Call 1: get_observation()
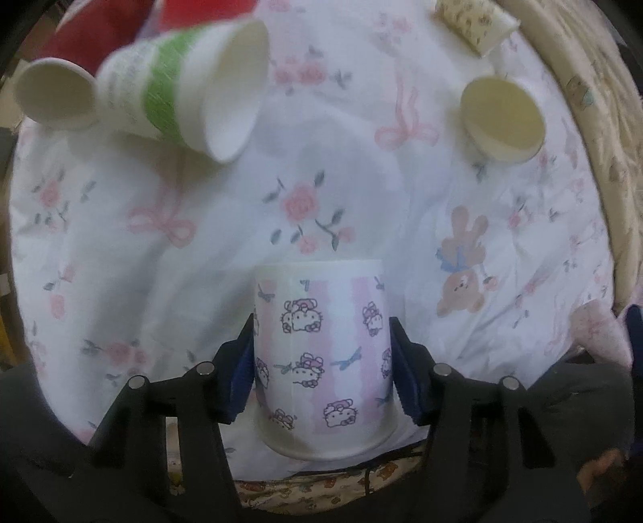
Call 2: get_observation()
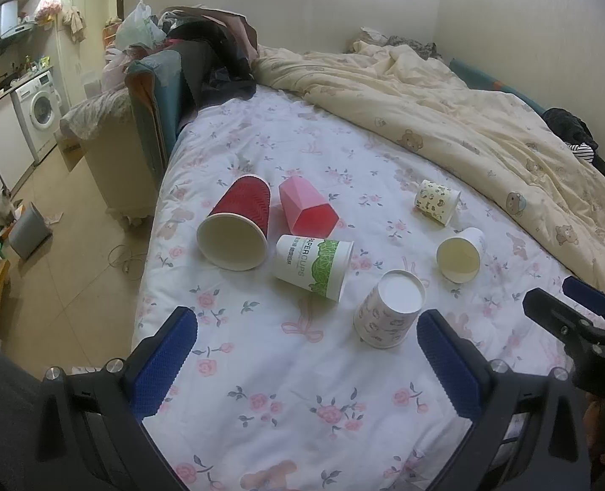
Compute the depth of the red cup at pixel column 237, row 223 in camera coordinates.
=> Roughly 27.6 cm.
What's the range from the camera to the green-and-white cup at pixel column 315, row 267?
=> 27.0 cm, roughly.
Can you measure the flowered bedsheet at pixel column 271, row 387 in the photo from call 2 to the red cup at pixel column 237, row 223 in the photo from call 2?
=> About 17.5 cm, straight-line.
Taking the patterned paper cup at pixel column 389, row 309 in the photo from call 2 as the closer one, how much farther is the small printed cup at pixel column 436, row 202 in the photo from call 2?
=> The gap is 16.5 cm.
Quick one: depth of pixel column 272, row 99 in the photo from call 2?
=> Around 71.8 cm.
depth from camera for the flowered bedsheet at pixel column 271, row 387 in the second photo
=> 22.6 cm from the camera.
